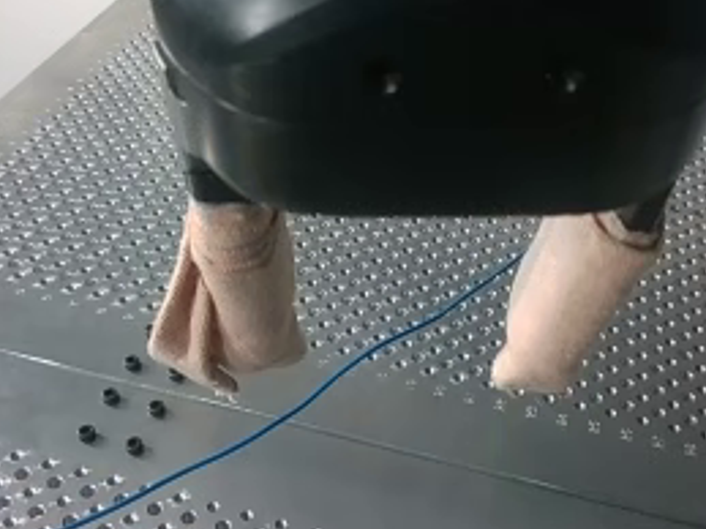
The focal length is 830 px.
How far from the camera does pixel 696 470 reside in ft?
1.652

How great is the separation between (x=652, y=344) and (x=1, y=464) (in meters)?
0.432

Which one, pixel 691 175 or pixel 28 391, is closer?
pixel 28 391

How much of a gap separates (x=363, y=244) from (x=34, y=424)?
0.275m

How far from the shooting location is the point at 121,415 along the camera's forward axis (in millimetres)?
505

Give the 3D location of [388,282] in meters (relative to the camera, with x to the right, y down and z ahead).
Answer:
(0.026, 0.013, 0.617)

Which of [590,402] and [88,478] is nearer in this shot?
[88,478]

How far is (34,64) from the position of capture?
6.391 feet

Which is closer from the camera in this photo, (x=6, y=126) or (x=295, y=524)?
(x=295, y=524)

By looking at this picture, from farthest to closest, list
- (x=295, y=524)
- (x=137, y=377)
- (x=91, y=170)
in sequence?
(x=91, y=170)
(x=137, y=377)
(x=295, y=524)

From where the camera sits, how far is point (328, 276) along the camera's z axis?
0.616m

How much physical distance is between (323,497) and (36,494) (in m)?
0.159

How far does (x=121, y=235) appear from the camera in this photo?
0.636 m

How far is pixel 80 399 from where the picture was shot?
0.513 m

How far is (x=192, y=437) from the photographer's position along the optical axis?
1.626 feet

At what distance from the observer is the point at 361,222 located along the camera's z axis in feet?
2.197

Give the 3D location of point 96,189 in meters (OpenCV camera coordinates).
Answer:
(-0.208, -0.061, 0.679)

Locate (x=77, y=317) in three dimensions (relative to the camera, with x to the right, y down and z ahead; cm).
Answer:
(-18.8, 3.6, 56.6)

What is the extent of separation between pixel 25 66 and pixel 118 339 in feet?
5.305

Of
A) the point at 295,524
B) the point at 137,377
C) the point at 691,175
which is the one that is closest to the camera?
the point at 295,524

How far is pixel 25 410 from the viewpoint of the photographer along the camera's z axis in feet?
1.654

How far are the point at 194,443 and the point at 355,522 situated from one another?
10.9 cm

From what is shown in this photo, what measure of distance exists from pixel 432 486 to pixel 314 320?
152mm
